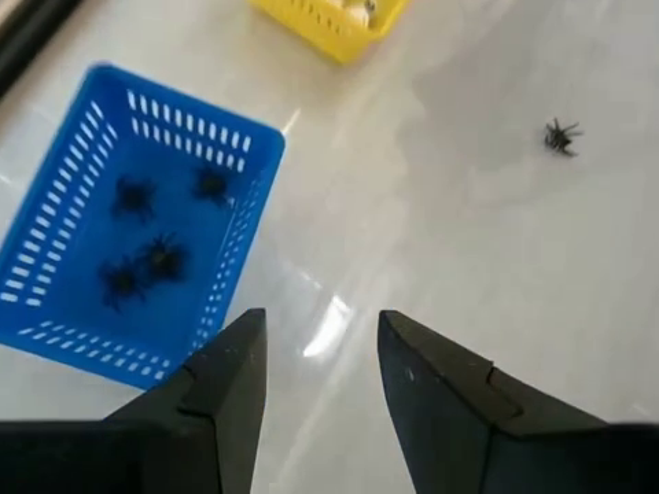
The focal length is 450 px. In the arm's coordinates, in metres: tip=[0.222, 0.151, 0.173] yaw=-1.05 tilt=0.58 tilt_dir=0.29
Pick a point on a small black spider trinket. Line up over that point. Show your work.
Small black spider trinket: pixel (120, 276)
Where the gripper would land: (259, 340)
Gap right in the image ≈ -0.087 m
Gap up in the image ≈ 0.039 m
Image right, in the arm's axes = (cos(yaw), sin(yaw)) = (cos(-1.05), sin(-1.05)) = (0.498, -0.867)
Image up, in the arm's axes = (-sin(yaw), cos(yaw)) = (0.867, 0.498)
Move = gap right × image right + gap up × image up = -0.087 × (0.498, -0.867) + 0.039 × (0.867, 0.498) = (-0.010, 0.095) m
Goal = tip + move = (0.222, 0.151) + (-0.010, 0.095) = (0.212, 0.246) m
Distance to move = √((-0.010)² + 0.095²) = 0.096 m
Lined up before the move (within 0.02 m)? 0.096 ≥ 0.02, so no
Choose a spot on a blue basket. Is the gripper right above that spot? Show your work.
Blue basket: pixel (140, 132)
Where the gripper would land: (259, 340)
Gap right in the image ≈ -0.079 m
Gap up in the image ≈ 0.131 m
Image right, in the arm's axes = (cos(yaw), sin(yaw)) = (cos(-1.05), sin(-1.05)) = (0.498, -0.867)
Image up, in the arm's axes = (-sin(yaw), cos(yaw)) = (0.867, 0.498)
Move = gap right × image right + gap up × image up = -0.079 × (0.498, -0.867) + 0.131 × (0.867, 0.498) = (0.074, 0.134) m
Goal = tip + move = (0.222, 0.151) + (0.074, 0.134) = (0.296, 0.285) m
Distance to move = √(0.074² + 0.134²) = 0.153 m
Lined up (within 0.02 m)? 0.153 ≥ 0.02, so no
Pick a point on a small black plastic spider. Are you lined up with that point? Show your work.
Small black plastic spider: pixel (135, 192)
Where the gripper would land: (259, 340)
Gap right in the image ≈ -0.081 m
Gap up in the image ≈ 0.092 m
Image right, in the arm's axes = (cos(yaw), sin(yaw)) = (cos(-1.05), sin(-1.05)) = (0.498, -0.867)
Image up, in the arm's axes = (-sin(yaw), cos(yaw)) = (0.867, 0.498)
Move = gap right × image right + gap up × image up = -0.081 × (0.498, -0.867) + 0.092 × (0.867, 0.498) = (0.039, 0.116) m
Goal = tip + move = (0.222, 0.151) + (0.039, 0.116) = (0.261, 0.267) m
Distance to move = √(0.039² + 0.116²) = 0.122 m
Lined up (within 0.02 m)? 0.122 ≥ 0.02, so no
